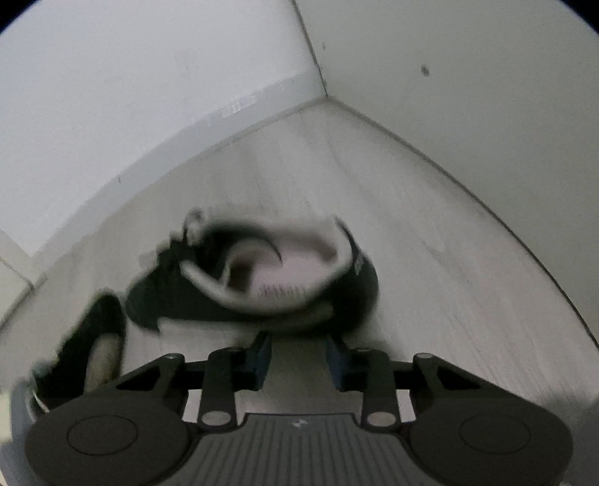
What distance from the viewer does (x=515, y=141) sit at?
0.14m

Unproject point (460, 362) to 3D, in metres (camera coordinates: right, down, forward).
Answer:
(0.108, 0.068, 0.162)

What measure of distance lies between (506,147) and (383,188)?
14.0 centimetres

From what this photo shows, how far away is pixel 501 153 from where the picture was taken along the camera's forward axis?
158 mm

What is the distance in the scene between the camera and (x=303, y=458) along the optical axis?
4.2cm

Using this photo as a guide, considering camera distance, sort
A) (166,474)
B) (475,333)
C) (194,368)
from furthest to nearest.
(475,333), (194,368), (166,474)

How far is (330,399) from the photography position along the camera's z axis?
0.570ft

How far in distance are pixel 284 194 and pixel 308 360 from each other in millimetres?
192

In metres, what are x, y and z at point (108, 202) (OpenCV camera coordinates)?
(-0.400, -0.127, 0.455)

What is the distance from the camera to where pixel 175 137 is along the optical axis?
0.43 meters

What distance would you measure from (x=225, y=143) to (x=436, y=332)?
1.491ft

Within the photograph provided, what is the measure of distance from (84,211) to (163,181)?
205 mm

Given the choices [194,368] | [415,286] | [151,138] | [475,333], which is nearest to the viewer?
[194,368]

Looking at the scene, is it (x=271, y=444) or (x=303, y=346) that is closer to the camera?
(x=271, y=444)

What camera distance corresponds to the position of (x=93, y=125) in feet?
1.14

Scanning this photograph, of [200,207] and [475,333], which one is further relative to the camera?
[200,207]

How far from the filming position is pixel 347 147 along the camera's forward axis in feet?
1.09

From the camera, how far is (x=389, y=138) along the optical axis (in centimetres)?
31.9

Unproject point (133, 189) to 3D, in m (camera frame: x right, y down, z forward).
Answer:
(-0.336, -0.149, 0.460)

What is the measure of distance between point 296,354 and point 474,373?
13.1cm

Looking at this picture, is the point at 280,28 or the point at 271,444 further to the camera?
the point at 280,28

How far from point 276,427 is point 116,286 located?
35.4 centimetres

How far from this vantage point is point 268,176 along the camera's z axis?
13.61 inches
